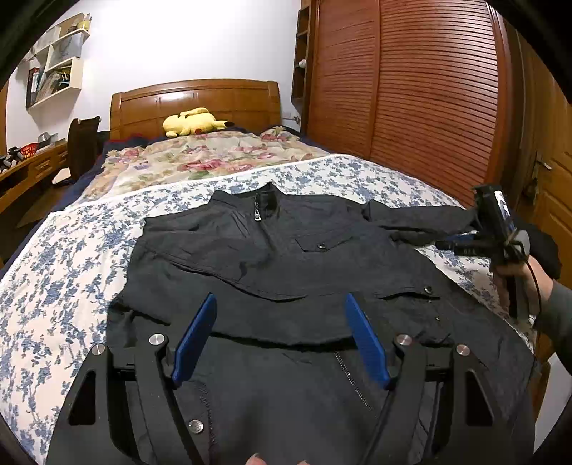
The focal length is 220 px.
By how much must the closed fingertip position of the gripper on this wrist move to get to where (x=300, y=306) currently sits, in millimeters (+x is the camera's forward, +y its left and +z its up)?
(137, -25, -45)

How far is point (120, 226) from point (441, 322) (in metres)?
0.623

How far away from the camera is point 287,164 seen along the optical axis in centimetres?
77.8

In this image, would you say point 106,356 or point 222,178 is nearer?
point 106,356

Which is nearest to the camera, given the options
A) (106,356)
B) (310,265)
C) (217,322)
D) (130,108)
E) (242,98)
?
(106,356)

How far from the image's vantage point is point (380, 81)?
79.6cm

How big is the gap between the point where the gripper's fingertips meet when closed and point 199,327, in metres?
0.056

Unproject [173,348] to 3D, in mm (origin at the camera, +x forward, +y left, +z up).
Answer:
(70, 40, -40)

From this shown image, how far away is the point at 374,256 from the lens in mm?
366

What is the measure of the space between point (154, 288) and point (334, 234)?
0.328m

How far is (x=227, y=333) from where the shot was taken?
220mm

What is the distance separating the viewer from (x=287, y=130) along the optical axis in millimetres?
1518

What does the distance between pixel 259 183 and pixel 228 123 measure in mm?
1042

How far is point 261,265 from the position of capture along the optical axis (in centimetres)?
31.9

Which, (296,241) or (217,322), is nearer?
(217,322)

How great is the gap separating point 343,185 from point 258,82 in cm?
147.5

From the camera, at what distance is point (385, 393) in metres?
0.159

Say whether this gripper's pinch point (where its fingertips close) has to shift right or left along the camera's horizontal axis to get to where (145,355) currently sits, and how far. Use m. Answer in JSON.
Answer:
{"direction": "left", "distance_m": 0.050}

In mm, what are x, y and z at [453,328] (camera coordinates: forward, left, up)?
(219, -240, -121)

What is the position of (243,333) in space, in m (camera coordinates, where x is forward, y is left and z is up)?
(0.224, 0.040, -0.099)

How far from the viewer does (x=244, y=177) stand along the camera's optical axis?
2.259 feet

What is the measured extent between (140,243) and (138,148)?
3.963ft

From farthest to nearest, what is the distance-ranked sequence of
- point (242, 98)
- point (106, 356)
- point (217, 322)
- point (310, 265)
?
point (242, 98) > point (310, 265) > point (217, 322) > point (106, 356)

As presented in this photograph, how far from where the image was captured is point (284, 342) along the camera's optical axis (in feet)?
0.706

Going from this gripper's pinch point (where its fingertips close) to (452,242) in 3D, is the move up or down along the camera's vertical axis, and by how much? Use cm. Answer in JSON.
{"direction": "up", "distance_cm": 3.4}

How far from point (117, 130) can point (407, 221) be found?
1.865m

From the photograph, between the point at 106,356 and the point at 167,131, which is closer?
the point at 106,356
